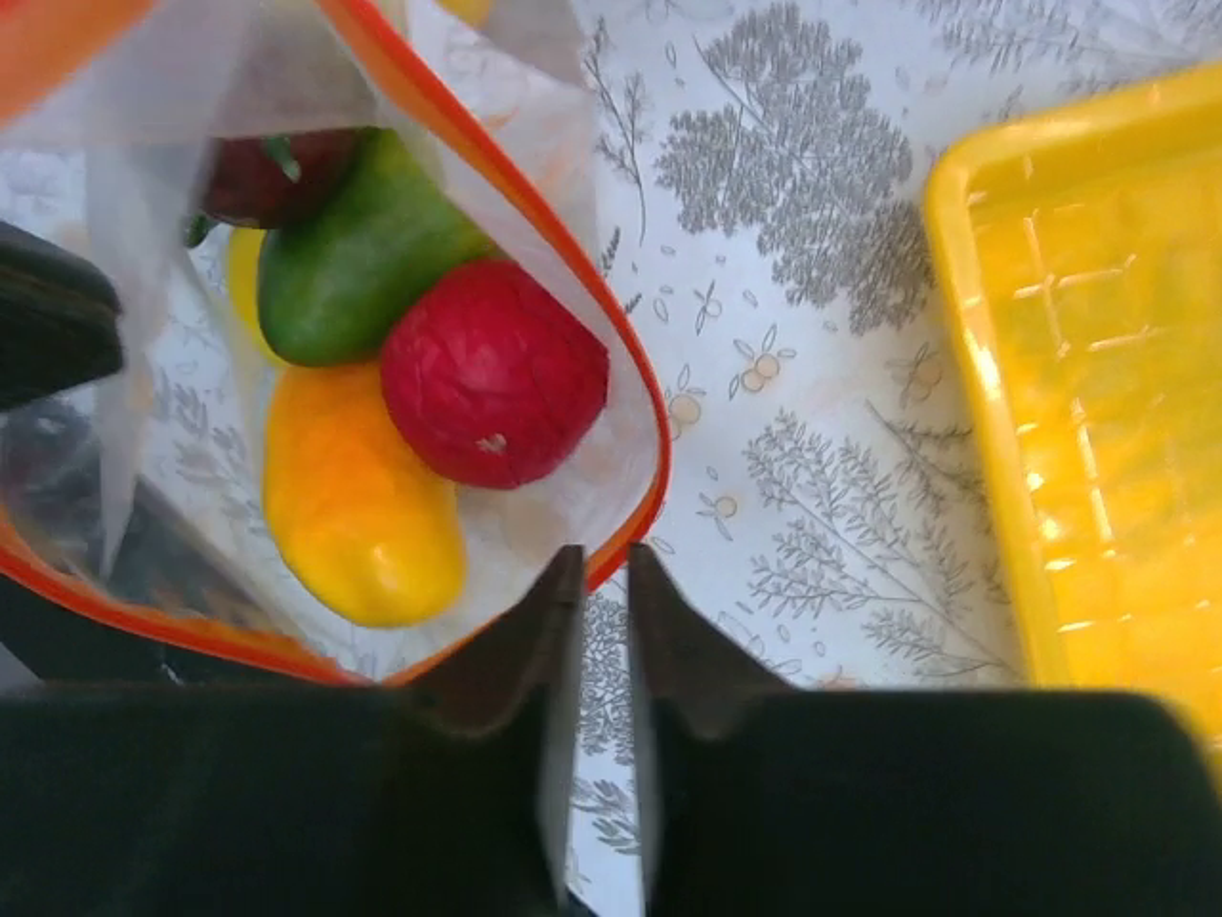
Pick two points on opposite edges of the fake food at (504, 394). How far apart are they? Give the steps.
Real size ≈ 5.8 cm
Endpoints: (416, 306), (566, 456)
Size in pixels = sqrt((566 - 416)^2 + (456 - 306)^2) = 212 px
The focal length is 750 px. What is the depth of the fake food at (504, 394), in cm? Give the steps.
Depth = focal length * real size / size in pixels = 750 * 5.8 / 212 = 20.5 cm
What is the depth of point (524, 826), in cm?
6.3
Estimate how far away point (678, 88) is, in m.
0.293
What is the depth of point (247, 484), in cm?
34.7
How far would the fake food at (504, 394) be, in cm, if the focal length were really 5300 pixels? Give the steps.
Depth = focal length * real size / size in pixels = 5300 * 5.8 / 212 = 145.0 cm
